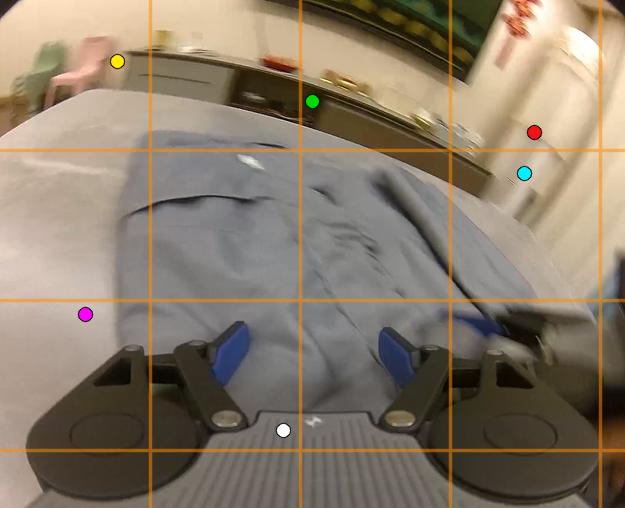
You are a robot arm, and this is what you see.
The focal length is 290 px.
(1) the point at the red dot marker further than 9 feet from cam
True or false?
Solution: false
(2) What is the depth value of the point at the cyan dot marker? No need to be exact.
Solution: ~5 feet
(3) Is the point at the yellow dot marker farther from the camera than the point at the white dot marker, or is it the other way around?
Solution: the point at the yellow dot marker
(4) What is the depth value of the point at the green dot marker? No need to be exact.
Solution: ~5 feet
